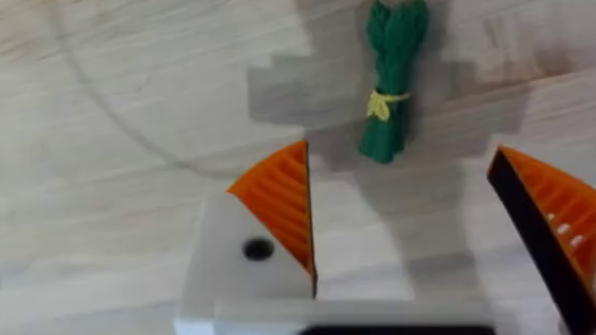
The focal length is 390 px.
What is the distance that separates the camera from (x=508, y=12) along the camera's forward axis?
225 mm

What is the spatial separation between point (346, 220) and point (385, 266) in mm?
53

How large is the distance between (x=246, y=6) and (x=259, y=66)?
0.036 metres

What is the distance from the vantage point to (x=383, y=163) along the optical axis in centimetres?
27.0

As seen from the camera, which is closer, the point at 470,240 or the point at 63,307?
the point at 470,240

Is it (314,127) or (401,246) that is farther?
(401,246)

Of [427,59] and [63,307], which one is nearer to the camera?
[427,59]

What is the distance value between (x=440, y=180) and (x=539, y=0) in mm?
124

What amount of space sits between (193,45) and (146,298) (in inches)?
8.79

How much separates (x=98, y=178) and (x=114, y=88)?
73mm

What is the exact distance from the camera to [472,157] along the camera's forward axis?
0.863 feet

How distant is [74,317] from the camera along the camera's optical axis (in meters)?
0.360

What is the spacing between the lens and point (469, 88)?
24.4 centimetres

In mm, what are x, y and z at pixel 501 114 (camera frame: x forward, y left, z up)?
(250, -132, 34)

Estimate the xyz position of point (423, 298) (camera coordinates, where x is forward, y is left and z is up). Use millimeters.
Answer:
(320, -104, -108)

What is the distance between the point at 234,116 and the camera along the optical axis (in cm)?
26.5

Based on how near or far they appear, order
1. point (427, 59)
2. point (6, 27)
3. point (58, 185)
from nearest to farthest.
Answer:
point (427, 59)
point (6, 27)
point (58, 185)

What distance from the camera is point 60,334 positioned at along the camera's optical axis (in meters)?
0.371

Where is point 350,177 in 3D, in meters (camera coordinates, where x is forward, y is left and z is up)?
(0.277, -0.038, -0.007)

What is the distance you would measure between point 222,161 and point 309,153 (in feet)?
0.206

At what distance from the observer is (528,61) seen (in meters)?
0.235

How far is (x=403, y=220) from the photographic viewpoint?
0.946 feet

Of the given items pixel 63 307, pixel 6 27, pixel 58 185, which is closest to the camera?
pixel 6 27
